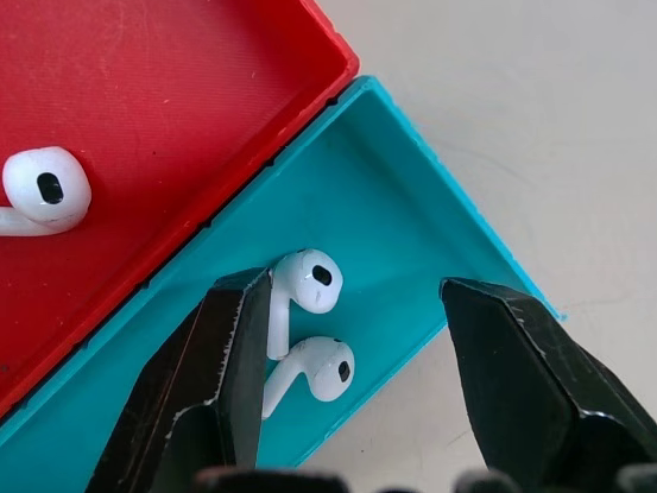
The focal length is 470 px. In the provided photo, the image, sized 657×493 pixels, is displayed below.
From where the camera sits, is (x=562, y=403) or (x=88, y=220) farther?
(x=88, y=220)

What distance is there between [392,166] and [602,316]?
93mm

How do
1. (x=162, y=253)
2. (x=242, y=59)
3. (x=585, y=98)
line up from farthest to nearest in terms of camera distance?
(x=585, y=98) → (x=242, y=59) → (x=162, y=253)

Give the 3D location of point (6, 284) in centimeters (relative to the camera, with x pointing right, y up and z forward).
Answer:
(-7.6, -0.9, 10.8)

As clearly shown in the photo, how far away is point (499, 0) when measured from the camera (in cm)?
12.2

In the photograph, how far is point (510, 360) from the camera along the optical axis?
7.4 cm

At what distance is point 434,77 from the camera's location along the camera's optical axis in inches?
4.81

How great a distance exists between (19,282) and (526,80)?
0.456ft

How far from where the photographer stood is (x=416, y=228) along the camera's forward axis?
0.412 feet

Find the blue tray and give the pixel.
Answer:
[410,202]

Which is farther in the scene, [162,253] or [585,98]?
[585,98]

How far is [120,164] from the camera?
10.7 centimetres

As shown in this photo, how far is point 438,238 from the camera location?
0.417 ft

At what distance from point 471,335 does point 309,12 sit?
0.068 m

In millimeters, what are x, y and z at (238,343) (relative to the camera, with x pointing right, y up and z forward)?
(-14, -15, 72)

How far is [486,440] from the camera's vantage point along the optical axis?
0.267ft

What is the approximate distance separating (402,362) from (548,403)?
0.071m

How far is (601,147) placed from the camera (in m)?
0.138
